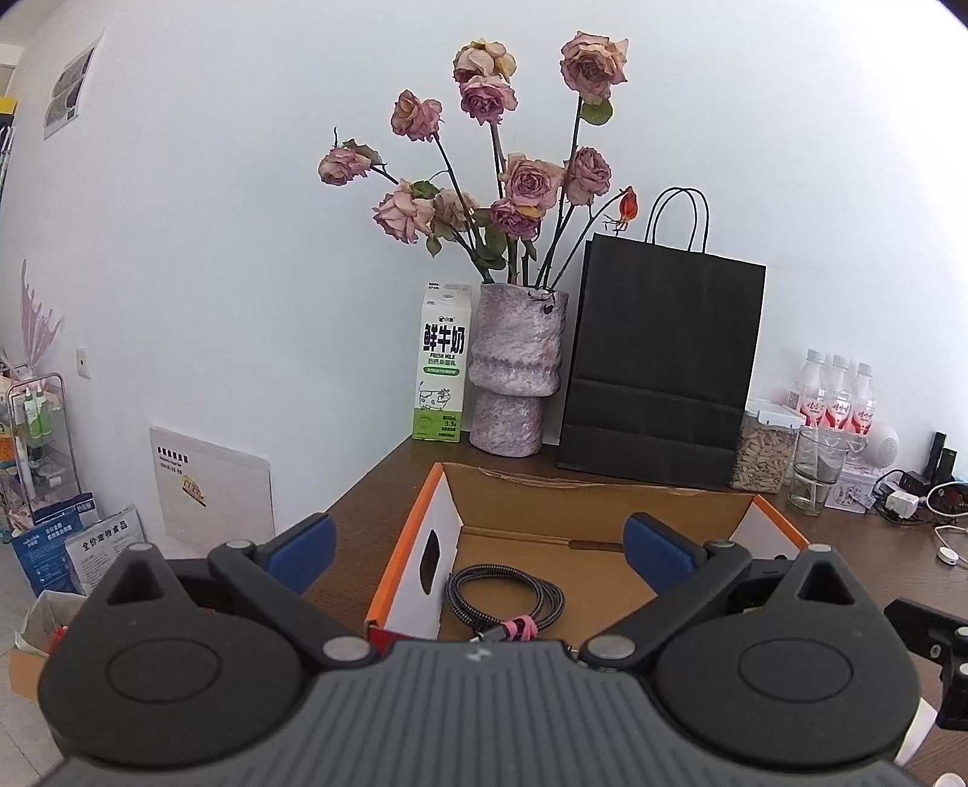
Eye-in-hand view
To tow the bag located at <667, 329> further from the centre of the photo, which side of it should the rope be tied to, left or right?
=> Right.
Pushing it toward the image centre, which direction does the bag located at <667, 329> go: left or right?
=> Left.
